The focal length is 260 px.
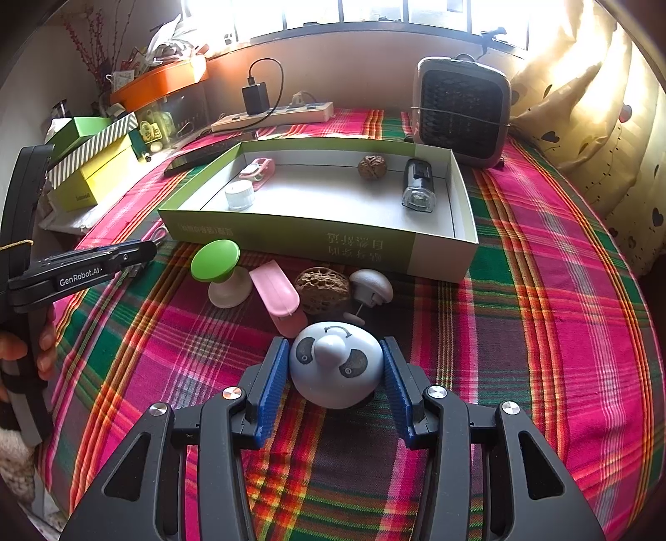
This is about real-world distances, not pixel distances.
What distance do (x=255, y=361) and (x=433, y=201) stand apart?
175mm

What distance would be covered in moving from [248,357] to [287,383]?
0.092 ft

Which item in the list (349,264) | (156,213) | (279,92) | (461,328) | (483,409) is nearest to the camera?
(483,409)

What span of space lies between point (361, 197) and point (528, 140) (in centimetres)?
48.3

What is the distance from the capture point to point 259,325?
0.476ft

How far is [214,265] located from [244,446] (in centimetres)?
10.4

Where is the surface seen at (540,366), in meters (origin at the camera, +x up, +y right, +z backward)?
(-0.052, 0.124, -0.108)

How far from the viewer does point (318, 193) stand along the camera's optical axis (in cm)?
22.8

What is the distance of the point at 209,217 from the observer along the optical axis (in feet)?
0.540

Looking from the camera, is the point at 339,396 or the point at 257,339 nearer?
the point at 339,396

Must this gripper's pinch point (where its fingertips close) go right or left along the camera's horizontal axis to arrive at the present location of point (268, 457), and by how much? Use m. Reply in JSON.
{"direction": "left", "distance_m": 0.031}

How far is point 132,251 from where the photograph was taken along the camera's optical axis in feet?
0.527

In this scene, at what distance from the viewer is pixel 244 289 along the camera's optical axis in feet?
0.523

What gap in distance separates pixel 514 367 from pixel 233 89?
77.1 cm

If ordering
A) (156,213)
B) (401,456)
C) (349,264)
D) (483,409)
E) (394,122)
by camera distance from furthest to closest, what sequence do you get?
(394,122) → (156,213) → (349,264) → (401,456) → (483,409)

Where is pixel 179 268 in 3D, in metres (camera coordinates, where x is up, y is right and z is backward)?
(0.009, -0.124, -0.184)

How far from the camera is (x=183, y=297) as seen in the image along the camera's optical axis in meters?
0.164

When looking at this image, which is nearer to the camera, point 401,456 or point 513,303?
point 401,456

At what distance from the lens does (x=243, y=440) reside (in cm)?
6.4

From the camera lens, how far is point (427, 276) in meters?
0.153

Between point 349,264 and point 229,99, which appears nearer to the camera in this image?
point 349,264

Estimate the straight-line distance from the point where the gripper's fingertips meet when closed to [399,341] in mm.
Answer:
36

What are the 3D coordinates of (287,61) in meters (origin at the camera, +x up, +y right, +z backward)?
(0.515, -0.102, -0.437)

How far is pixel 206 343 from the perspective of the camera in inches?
5.48

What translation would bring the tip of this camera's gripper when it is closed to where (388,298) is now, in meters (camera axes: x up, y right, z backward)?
(0.026, 0.029, -0.003)

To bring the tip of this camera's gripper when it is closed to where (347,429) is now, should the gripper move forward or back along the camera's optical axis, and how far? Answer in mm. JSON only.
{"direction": "back", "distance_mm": 25}

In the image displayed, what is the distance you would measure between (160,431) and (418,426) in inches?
3.08
